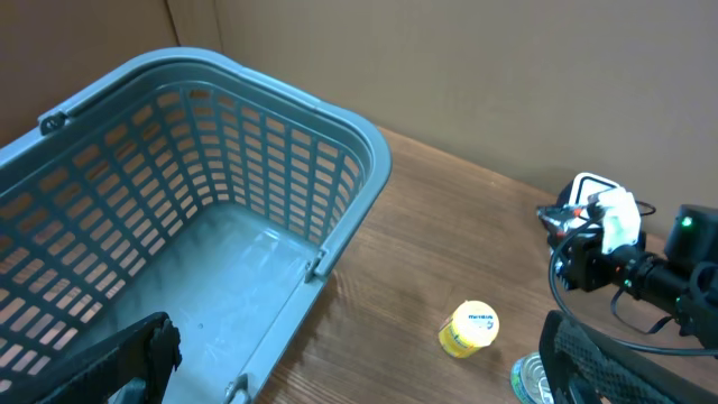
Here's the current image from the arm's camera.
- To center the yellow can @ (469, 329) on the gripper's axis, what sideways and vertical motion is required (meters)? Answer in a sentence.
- In the gripper frame, pointing the fingers straight at the yellow can @ (469, 329) calls for a shift of 0.139 meters right and 0.273 meters down.
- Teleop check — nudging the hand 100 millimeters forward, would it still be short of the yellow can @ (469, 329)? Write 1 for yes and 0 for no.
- 1
